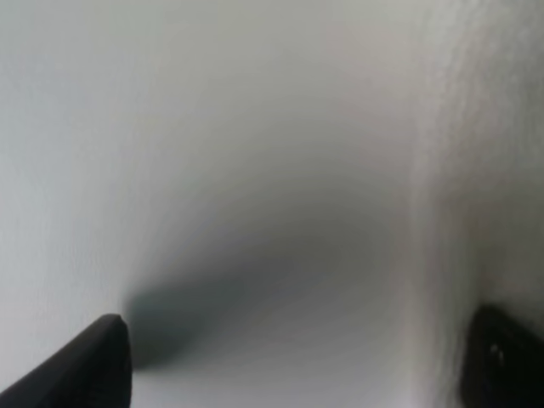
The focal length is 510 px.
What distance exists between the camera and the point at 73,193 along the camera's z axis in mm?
113

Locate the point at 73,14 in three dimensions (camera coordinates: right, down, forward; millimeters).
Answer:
(-40, -38, 104)

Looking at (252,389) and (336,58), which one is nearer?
(336,58)

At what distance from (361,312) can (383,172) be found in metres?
0.034

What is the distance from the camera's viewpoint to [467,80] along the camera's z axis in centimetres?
10.6

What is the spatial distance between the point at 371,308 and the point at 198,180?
0.050 m

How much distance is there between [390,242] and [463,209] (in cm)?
1.7

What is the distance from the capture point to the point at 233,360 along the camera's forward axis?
125 millimetres

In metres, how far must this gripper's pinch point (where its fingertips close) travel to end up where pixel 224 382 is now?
0.021

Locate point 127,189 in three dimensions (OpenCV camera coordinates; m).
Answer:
(-0.033, -0.004, 0.113)

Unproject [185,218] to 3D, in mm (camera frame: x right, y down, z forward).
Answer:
(-20, 2, 115)

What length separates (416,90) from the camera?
0.355 feet

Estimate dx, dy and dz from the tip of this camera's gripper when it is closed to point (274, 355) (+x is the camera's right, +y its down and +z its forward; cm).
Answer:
(-0.4, 0.6, 0.1)

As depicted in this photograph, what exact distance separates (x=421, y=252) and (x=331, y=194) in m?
0.024

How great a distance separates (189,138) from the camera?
0.111 m

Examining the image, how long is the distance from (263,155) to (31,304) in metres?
0.064

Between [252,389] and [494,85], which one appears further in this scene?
[252,389]

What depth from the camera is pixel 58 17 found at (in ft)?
0.340

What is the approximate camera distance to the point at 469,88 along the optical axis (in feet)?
0.350

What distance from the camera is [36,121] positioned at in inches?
4.29

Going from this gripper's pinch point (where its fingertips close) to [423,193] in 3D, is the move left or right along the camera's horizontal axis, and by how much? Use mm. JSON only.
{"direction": "right", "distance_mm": 29}

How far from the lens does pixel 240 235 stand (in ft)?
0.382
